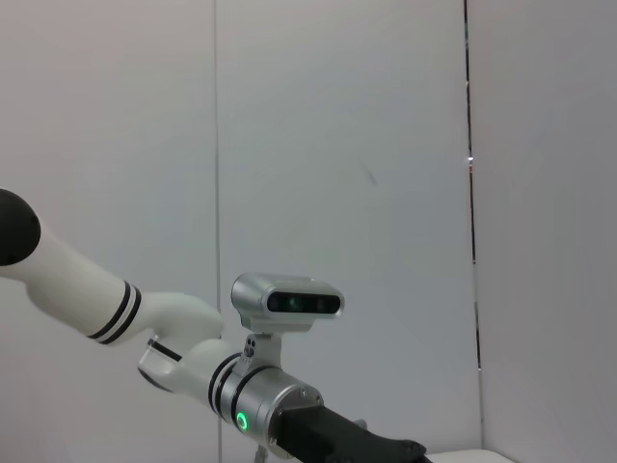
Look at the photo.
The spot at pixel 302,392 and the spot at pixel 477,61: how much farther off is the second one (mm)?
Estimated 535 millimeters.
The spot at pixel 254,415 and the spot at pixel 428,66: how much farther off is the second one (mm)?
Estimated 535 millimeters.
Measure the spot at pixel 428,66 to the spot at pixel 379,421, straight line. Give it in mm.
Straight line: 583 millimeters.
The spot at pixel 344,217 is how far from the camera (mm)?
About 926 millimeters.
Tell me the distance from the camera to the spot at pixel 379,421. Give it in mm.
926 millimeters from the camera.
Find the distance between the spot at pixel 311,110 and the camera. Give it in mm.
I'd estimate 919 millimeters.
